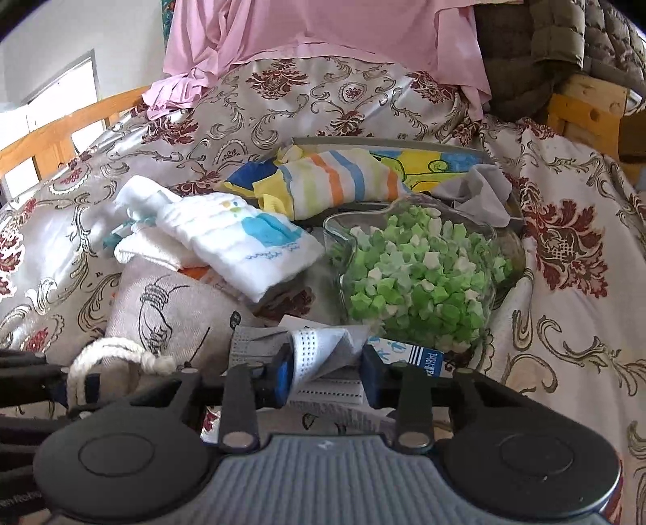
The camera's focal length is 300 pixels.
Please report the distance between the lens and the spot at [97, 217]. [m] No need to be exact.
I'd say 0.29 m.

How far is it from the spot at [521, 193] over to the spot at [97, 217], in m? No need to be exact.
I'd say 0.53 m.

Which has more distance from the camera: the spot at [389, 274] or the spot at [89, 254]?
The spot at [89, 254], I'd say.

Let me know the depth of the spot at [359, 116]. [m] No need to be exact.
Depth: 0.52 m.

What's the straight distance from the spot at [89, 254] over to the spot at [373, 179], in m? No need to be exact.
About 0.34 m.

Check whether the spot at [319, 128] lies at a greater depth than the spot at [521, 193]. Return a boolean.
true

